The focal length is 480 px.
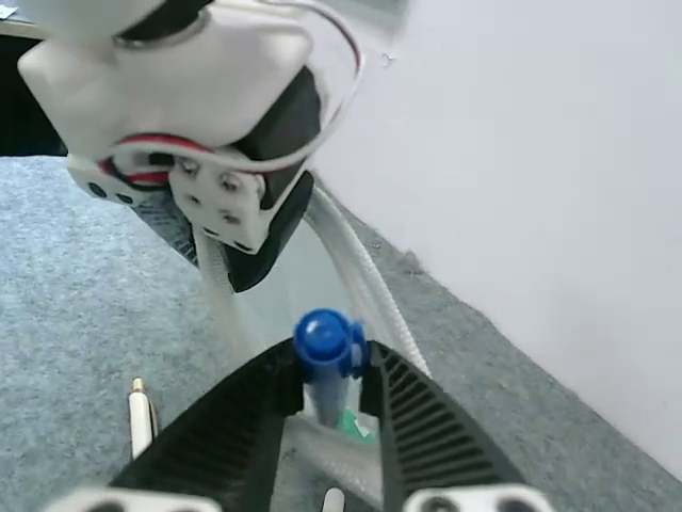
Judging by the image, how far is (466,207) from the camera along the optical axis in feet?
1.553

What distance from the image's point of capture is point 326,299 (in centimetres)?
43.7

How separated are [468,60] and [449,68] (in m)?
0.022

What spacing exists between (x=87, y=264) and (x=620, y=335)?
0.426 meters

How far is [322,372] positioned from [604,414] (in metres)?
0.369

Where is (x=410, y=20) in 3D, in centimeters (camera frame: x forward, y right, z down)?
(49.5, 6.1, -24.2)

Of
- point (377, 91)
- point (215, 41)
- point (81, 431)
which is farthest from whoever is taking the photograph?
point (377, 91)

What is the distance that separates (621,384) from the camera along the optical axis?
0.387m

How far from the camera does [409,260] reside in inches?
20.26

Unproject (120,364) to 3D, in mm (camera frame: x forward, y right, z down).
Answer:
(312, -149, 69)

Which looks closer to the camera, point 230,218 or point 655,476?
point 230,218

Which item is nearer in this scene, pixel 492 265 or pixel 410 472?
pixel 410 472

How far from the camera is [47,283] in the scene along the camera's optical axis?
0.353 meters

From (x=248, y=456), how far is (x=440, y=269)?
0.435 metres

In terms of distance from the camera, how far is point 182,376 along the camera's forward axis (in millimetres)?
318

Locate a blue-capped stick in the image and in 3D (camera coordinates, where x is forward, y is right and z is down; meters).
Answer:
[324,335], at (0.116, -0.007, 0.019)

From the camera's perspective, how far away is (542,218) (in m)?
0.419

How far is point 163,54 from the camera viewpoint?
0.105 meters
